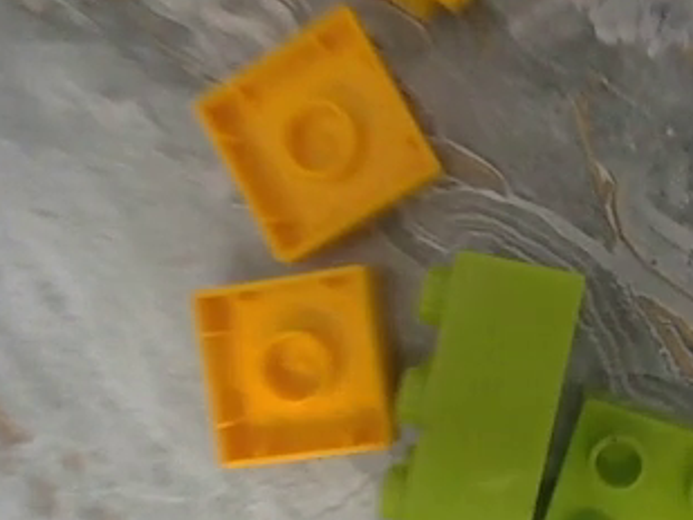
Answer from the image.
Query: Distance between the lime green plastic brick @ [478, 462] and point [84, 258] please
Reply in plain English.
Result: The segment joining the lime green plastic brick @ [478, 462] and point [84, 258] has a length of 0.091 meters.
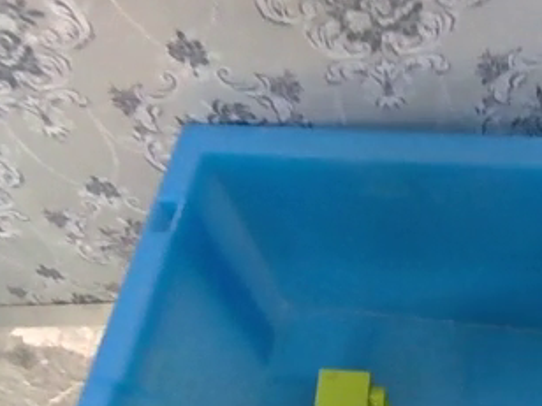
Query: Distance between the blue tray @ [398, 148] and point [80, 210] please
Reply in plain English.
Result: The segment joining the blue tray @ [398, 148] and point [80, 210] has a length of 0.142 meters.
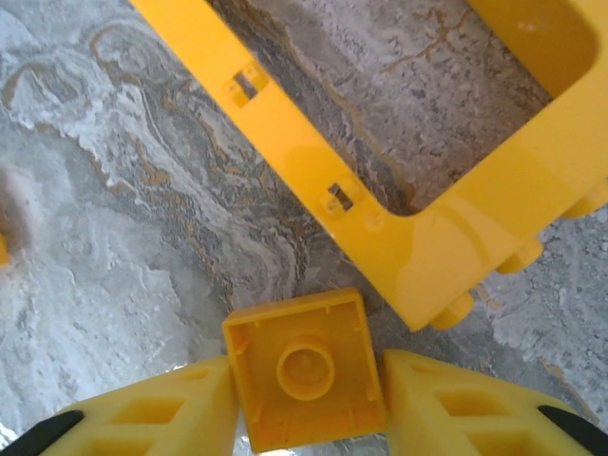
Query: Distance between the small orange brick @ [306, 366] and point [433, 196] please
Reply in plain English.
Result: The segment joining the small orange brick @ [306, 366] and point [433, 196] has a length of 0.052 meters.
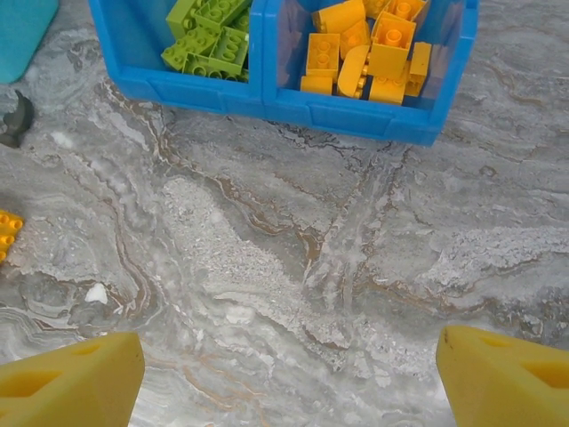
Query: Distance between point [495, 407] and the blue tray @ [267, 98] please
Reply in plain English.
Result: The segment joining point [495, 407] and the blue tray @ [267, 98] has a length of 0.276 meters.
